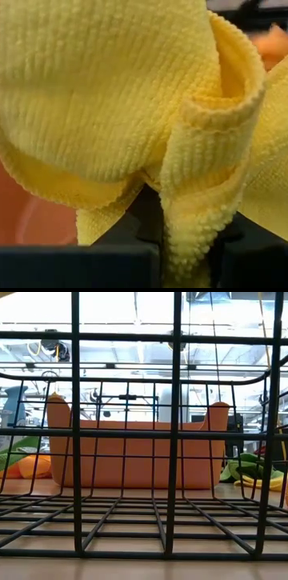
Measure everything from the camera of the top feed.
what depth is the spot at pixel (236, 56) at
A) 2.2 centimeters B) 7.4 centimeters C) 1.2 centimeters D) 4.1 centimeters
B
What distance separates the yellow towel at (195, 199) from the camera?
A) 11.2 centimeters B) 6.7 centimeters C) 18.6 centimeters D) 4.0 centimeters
B
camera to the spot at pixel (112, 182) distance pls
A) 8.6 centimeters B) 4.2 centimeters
A
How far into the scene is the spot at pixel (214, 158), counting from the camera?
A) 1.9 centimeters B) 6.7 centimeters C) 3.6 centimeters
B
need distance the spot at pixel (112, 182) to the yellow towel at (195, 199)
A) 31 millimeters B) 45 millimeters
A
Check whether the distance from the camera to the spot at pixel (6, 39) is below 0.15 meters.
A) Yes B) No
A
